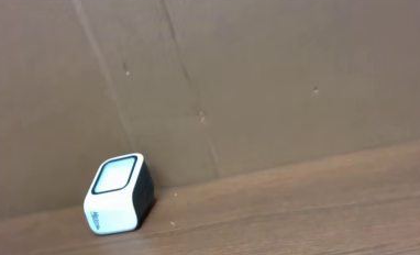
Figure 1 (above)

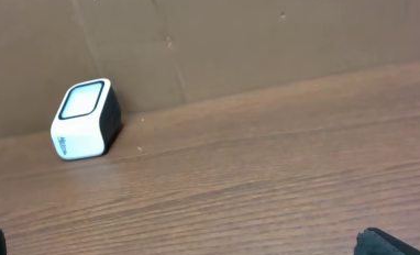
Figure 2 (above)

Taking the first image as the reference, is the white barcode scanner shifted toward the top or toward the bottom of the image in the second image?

Toward the top

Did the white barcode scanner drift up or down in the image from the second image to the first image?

Down

